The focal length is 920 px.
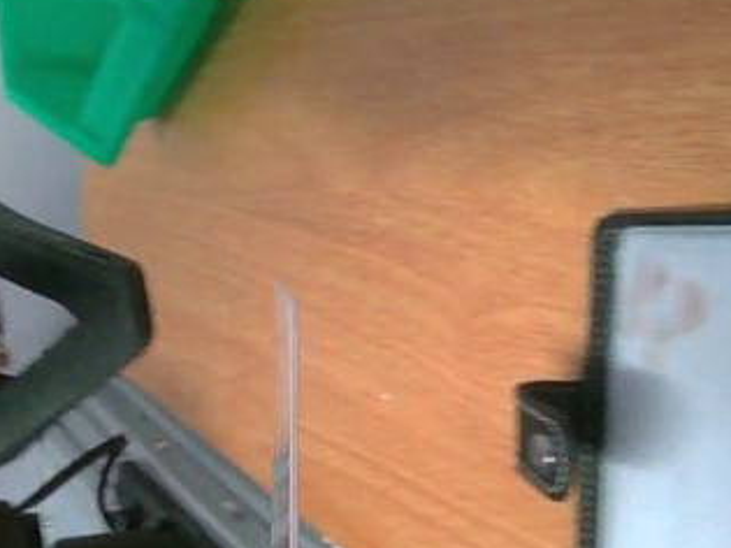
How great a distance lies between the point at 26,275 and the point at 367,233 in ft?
0.577

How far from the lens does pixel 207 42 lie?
443mm

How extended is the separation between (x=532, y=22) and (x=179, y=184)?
25.9 centimetres

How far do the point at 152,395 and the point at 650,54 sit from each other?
36.8 cm

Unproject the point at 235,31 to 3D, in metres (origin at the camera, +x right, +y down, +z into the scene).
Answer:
(-0.059, -0.108, 0.418)

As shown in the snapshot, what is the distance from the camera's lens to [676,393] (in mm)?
208

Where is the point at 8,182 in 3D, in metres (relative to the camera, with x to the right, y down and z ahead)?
(-0.266, -0.068, 0.667)

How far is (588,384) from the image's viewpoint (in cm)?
23.1

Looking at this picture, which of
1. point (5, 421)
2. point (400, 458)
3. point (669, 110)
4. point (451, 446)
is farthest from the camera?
point (400, 458)

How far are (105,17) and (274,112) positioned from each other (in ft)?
0.566

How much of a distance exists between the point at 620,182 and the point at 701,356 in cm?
5.1

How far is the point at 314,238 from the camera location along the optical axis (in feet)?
1.177

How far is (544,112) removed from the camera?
25.6cm

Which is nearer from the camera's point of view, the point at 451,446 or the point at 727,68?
the point at 727,68

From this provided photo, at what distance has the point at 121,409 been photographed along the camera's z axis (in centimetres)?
55.8

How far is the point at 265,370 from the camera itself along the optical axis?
1.290 ft

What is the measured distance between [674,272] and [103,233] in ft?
1.465

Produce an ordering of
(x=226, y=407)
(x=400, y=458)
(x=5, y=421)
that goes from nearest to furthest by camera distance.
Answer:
(x=5, y=421) < (x=400, y=458) < (x=226, y=407)

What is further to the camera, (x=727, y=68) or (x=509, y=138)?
(x=509, y=138)

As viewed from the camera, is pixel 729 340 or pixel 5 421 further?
pixel 729 340

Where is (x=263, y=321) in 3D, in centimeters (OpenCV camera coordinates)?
(-4.5, 2.1, 39.5)

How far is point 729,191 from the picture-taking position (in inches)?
8.20

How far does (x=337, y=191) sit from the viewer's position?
0.344 m
